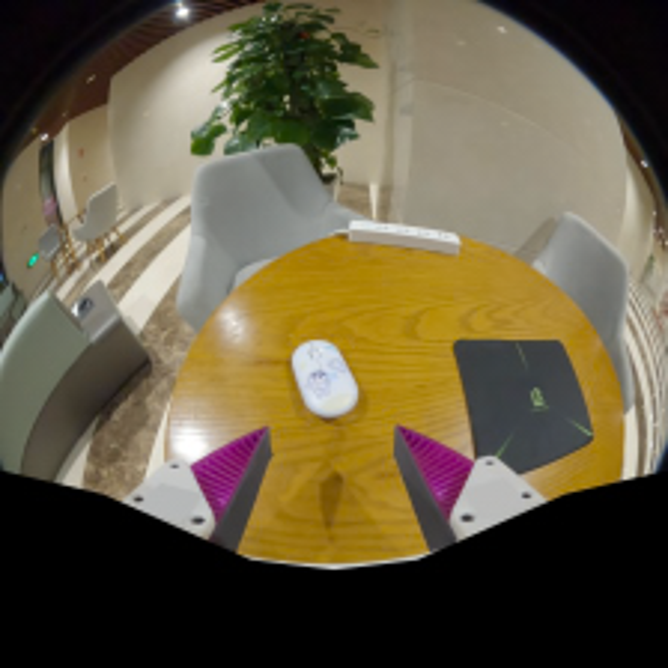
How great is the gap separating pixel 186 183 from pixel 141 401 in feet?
11.438

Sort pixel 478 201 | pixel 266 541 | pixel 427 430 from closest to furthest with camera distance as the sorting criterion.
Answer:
pixel 266 541 → pixel 427 430 → pixel 478 201

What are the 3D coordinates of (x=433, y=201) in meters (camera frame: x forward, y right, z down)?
(0.840, 0.373, -0.495)

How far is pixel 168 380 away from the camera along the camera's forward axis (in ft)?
3.740

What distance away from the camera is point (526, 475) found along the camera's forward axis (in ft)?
0.665

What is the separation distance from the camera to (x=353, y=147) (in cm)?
267.1

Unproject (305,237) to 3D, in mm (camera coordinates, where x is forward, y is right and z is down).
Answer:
(1036, -120, -400)

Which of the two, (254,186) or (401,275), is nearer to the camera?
(401,275)

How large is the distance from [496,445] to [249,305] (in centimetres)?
39.0

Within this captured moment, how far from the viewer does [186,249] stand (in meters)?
2.005

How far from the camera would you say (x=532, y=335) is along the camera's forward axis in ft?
1.129

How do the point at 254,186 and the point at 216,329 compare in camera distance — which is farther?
the point at 254,186

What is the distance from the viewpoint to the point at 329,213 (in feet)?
3.158

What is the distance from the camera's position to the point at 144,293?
1.612m

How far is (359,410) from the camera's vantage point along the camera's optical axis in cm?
27.6

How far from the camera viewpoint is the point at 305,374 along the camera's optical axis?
283mm

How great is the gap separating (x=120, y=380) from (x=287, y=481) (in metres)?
1.394

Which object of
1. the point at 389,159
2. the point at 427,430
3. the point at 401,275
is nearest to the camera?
the point at 427,430

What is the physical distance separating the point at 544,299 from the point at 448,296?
249 millimetres

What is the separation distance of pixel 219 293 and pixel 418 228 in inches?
23.23

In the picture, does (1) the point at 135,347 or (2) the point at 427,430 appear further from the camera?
(1) the point at 135,347

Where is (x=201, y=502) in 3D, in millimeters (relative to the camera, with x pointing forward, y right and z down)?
(70, -49, 62)

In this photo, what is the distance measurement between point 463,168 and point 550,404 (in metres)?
0.849
